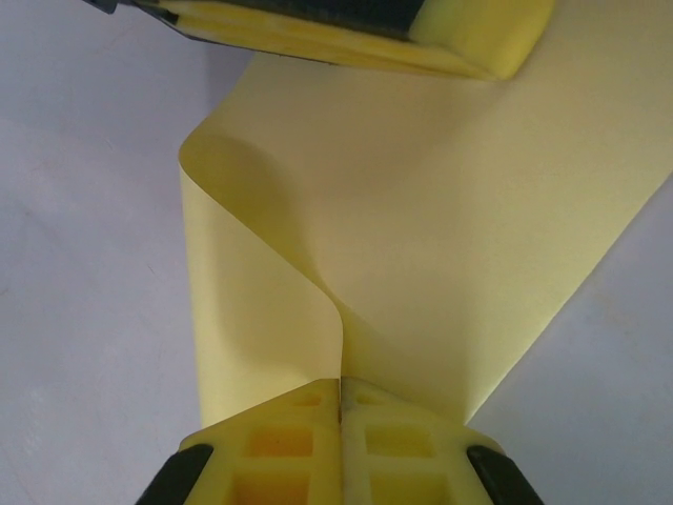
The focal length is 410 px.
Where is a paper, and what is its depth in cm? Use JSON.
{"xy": [435, 209], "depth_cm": 8.8}
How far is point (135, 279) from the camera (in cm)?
13.7
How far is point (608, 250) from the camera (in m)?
0.073
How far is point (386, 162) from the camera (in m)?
0.094
